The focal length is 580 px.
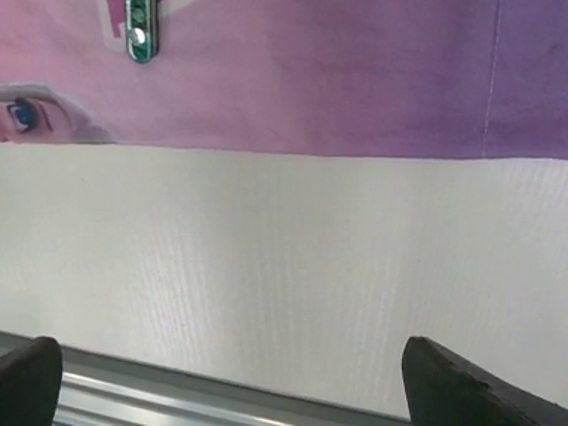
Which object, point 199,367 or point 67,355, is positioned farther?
point 67,355

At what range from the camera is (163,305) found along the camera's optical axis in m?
0.333

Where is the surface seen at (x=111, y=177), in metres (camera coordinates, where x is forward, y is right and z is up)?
(0.290, -0.087, 0.018)

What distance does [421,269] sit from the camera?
0.275 metres

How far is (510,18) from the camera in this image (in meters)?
0.208

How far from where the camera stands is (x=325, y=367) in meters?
0.328

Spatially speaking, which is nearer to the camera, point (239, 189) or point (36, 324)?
point (239, 189)

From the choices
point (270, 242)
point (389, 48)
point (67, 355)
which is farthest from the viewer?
point (67, 355)

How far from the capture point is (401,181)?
253 mm

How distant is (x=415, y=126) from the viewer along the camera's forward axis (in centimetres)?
23.5

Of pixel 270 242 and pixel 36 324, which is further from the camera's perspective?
pixel 36 324

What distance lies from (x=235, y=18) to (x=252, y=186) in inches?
2.98

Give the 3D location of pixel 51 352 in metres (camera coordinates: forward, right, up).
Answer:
(0.134, -0.056, -0.033)

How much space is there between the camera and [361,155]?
0.247 m

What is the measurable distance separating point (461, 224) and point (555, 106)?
61 mm

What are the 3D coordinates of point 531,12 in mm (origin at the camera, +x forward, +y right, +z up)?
(205, 82, 66)

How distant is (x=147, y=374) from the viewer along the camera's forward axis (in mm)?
381

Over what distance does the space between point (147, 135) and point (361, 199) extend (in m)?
0.101

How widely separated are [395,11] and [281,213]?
0.103 meters

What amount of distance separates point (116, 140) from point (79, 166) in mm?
34

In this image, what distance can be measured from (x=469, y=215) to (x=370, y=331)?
86 millimetres

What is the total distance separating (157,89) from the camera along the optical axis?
254mm

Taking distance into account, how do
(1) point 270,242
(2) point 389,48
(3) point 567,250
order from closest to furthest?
(2) point 389,48
(3) point 567,250
(1) point 270,242
